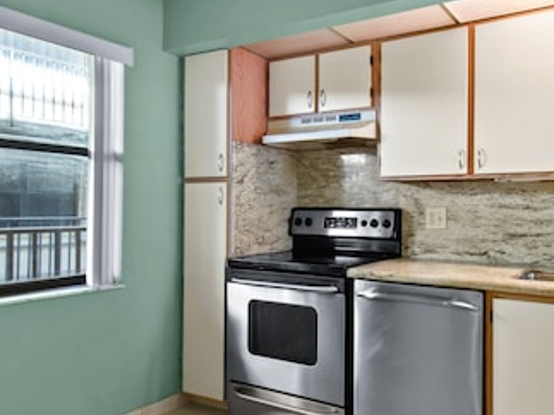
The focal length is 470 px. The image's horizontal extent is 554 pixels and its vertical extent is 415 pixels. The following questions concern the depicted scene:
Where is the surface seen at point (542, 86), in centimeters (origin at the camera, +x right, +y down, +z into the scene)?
(125, -57, 200)

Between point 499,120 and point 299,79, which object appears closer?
point 499,120

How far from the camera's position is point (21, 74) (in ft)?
8.44

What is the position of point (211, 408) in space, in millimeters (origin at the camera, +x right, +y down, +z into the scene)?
(-370, 1252, 3022)

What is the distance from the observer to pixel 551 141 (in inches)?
77.6

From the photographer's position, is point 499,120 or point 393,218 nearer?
point 499,120

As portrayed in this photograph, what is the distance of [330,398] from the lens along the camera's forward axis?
231cm

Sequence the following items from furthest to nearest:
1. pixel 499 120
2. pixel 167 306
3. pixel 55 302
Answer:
pixel 167 306 > pixel 55 302 > pixel 499 120

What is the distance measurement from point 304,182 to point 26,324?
1731 millimetres

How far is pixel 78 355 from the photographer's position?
2.63 metres

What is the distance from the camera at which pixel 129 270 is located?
2.87 meters

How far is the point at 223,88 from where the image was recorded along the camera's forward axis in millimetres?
2882

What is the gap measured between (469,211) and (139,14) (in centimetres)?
222

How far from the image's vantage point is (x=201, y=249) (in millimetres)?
2982

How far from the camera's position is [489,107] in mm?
2160

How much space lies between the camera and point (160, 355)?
2999mm

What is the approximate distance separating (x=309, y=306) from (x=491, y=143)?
4.04 feet

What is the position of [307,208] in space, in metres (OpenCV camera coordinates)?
(0.23, 0.01, 3.11)

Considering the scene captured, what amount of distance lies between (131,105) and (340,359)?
1827 millimetres

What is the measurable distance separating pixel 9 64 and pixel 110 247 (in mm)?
1009

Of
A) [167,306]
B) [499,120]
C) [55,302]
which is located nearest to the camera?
[499,120]

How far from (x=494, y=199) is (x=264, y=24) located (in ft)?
5.14
